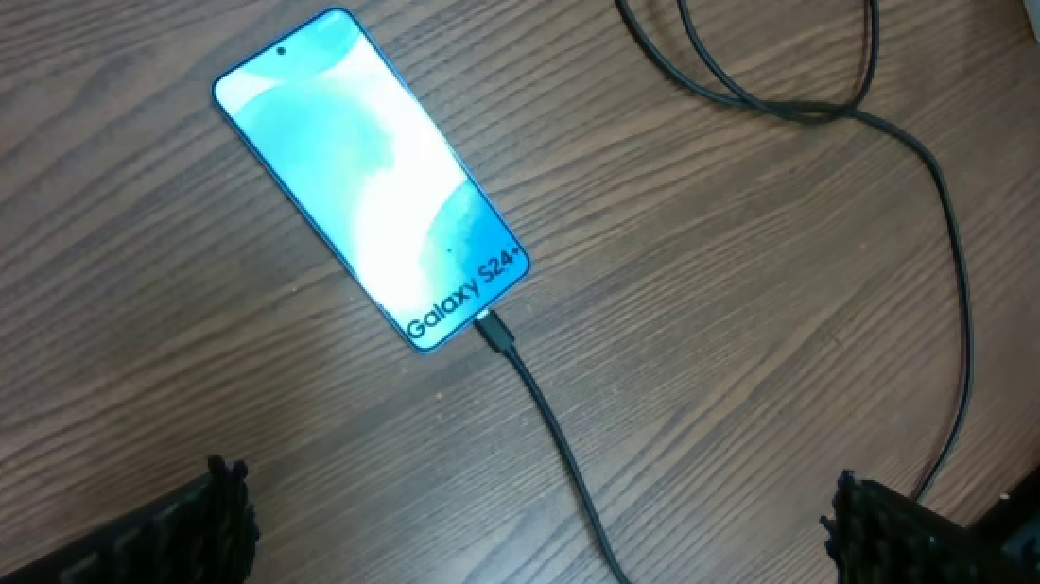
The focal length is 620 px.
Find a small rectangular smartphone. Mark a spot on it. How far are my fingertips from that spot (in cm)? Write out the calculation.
Where the fingertips would meet: pixel (542, 503), depth: about 9.5 cm
Small rectangular smartphone: pixel (316, 103), depth: about 28.2 cm
Forward = object depth - fingertip depth = 28.2 - 9.5 = 18.7 cm
Right of the fingertips: about -10.6 cm
Down from the fingertips: about -11.8 cm
Distance = sqrt(forward^2 + right^2 + down^2) = sqrt(18.7^2 + (-10.6)^2 + (-11.8)^2) = 24.5 cm
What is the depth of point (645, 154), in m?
0.347
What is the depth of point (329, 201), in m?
0.287
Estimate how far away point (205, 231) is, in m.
0.277
